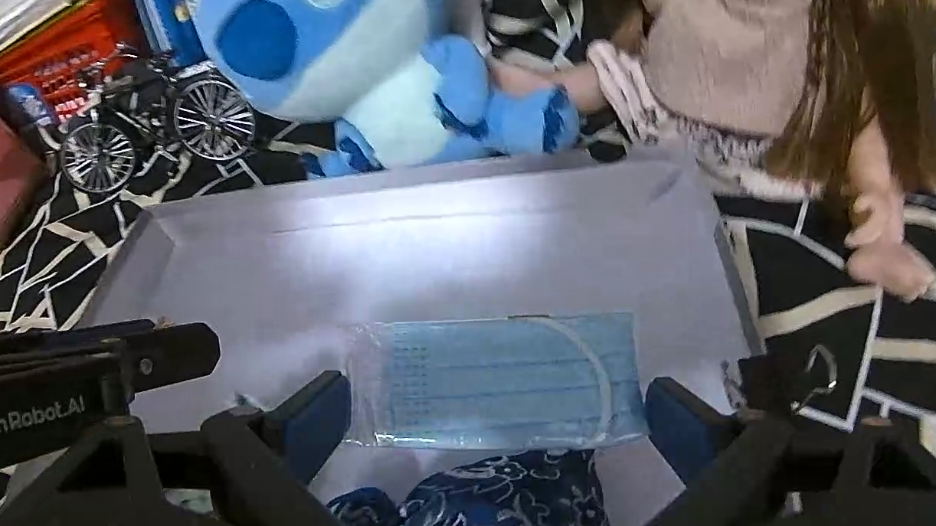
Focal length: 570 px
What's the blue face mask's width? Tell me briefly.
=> I'd say 0.04 m.
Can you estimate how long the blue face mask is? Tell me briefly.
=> It's 0.07 m long.
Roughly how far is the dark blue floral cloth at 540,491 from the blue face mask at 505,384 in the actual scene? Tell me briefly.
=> Just about 0.04 m.
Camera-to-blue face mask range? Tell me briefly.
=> The blue face mask sits about 0.15 m away.
